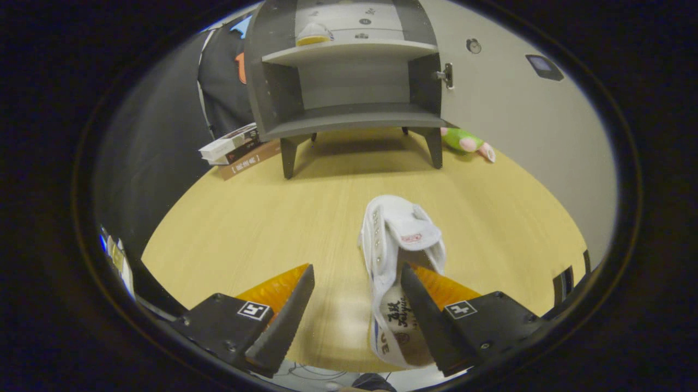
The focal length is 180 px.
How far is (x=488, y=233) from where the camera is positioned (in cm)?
20.3

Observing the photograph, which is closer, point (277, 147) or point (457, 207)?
point (457, 207)

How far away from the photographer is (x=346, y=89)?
0.40 m

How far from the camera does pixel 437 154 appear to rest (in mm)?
331

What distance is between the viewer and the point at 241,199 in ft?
1.08

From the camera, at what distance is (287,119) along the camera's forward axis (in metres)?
0.34

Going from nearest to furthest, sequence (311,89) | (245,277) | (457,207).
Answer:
1. (245,277)
2. (457,207)
3. (311,89)

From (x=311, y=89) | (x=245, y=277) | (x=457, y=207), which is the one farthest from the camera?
(x=311, y=89)

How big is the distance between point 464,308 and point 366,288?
12.3 centimetres

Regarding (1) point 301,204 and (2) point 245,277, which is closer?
(2) point 245,277

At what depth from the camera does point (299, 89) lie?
383 millimetres

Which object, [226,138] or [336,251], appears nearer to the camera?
[336,251]

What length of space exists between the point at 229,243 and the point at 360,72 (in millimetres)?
550

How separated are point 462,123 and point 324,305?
31.9 centimetres

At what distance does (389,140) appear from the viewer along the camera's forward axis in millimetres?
499

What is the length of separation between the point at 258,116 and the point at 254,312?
31.9 centimetres

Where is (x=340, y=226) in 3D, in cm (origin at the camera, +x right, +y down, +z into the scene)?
(-2.1, 3.7, 24.9)

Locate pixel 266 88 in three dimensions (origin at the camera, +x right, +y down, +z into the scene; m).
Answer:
(-0.167, -0.251, 0.239)

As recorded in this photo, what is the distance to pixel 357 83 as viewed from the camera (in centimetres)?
38.8

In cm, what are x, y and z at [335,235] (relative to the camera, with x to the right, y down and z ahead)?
(-2.6, 5.0, 23.6)

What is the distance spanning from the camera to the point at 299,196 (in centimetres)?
31.6

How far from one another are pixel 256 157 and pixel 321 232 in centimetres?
37.8

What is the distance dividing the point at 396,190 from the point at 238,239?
28.5 centimetres
